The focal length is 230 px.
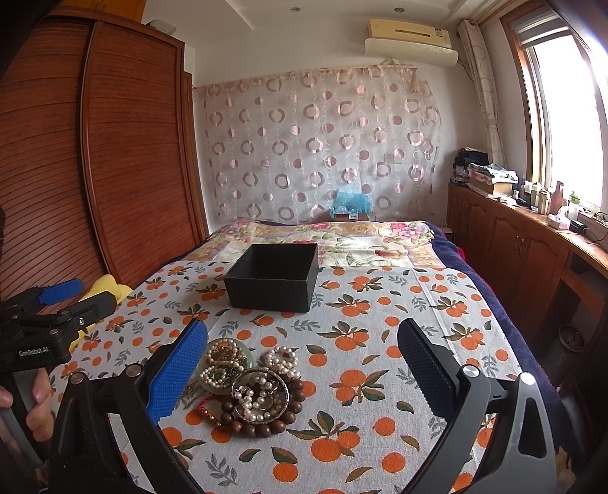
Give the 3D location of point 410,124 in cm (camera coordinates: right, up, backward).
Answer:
(97.1, 118.3, -169.6)

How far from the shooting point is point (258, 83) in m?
1.748

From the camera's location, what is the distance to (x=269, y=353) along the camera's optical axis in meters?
0.267

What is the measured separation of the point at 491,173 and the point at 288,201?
178.7 cm

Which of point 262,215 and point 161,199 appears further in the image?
point 262,215

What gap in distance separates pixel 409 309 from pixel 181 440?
1.120 ft

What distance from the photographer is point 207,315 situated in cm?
34.3

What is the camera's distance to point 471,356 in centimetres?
21.6

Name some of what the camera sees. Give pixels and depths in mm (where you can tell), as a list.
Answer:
- open black box (274, 279)
- pale green bangle (213, 366)
- orange-print cloth (380, 342): 271 mm
- dark metal bangle (260, 397)

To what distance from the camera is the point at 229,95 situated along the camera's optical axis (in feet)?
5.970

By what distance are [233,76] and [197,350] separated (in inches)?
100.09

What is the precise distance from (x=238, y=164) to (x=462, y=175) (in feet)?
6.951

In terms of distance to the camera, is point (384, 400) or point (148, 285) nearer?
point (384, 400)

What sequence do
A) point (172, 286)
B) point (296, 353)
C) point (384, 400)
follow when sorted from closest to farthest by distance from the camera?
point (384, 400)
point (296, 353)
point (172, 286)

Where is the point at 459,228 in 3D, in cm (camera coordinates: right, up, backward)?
(138.8, 24.3, -173.4)

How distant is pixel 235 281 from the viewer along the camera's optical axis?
33.3 cm

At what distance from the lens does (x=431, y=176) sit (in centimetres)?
185.5

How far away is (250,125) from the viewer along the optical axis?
6.360ft
